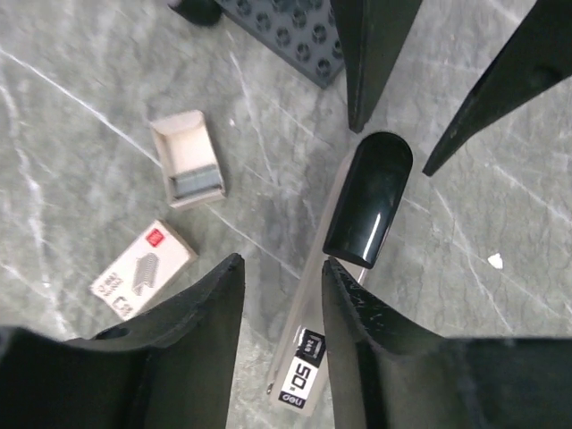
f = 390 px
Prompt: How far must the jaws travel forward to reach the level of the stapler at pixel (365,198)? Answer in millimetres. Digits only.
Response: 37

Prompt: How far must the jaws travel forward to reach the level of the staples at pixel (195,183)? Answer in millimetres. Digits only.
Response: 81

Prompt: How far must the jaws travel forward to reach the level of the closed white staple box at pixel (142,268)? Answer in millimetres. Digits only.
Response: 31

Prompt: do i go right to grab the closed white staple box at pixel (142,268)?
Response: no

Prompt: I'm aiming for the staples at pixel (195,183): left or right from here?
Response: left

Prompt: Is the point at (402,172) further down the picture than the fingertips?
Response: no

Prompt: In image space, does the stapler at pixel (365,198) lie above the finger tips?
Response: yes

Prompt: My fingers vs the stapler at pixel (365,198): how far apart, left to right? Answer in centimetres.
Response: 3.6 to the right

